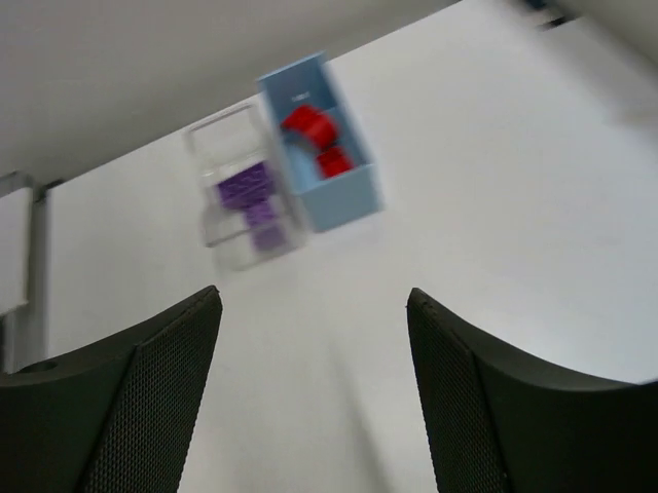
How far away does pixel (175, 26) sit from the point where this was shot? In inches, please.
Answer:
19.0 in
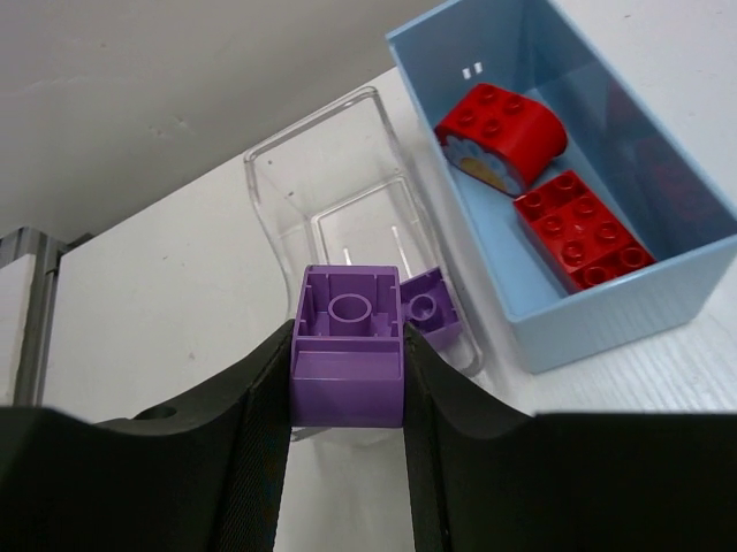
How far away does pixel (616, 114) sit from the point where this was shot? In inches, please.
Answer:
7.0 in
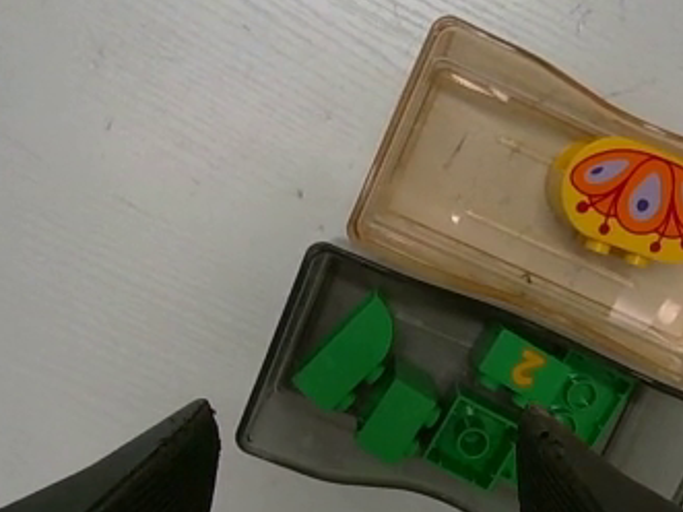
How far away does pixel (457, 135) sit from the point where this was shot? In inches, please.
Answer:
13.0 in
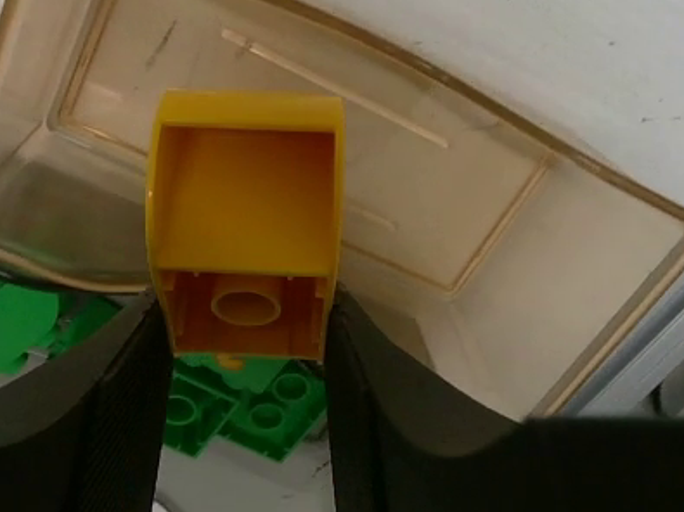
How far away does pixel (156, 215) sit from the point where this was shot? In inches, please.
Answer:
4.3 in
